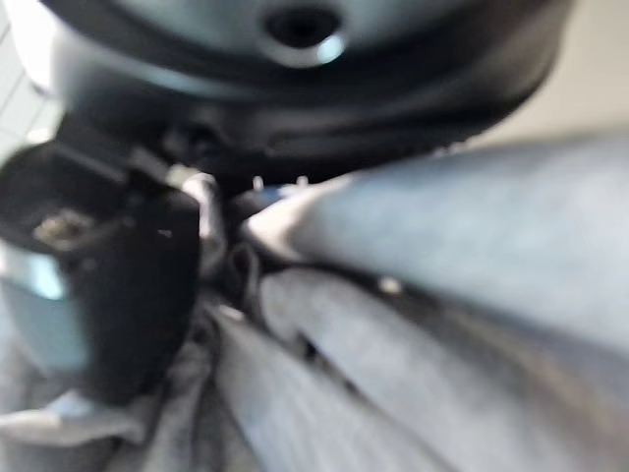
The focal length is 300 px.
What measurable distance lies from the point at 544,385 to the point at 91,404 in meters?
0.091

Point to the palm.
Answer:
(128,285)

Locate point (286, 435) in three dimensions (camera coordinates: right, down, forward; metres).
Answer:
(-0.006, 0.039, 0.062)

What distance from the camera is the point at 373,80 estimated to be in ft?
0.163

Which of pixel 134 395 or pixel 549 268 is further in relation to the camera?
pixel 134 395

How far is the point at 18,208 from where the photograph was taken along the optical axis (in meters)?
0.051

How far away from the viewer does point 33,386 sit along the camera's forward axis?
0.215ft

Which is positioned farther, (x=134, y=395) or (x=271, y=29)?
(x=134, y=395)

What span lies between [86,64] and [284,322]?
0.060m

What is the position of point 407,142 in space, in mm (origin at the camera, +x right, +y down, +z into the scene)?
(20, -22, 64)

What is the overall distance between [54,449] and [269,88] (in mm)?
84

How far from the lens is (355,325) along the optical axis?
0.063 meters

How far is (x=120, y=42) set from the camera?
0.044 meters

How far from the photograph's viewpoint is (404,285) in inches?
2.58

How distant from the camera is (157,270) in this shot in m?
0.063

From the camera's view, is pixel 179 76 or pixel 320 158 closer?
pixel 179 76

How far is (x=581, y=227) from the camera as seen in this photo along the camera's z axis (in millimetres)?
40

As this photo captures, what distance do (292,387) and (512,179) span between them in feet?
0.188
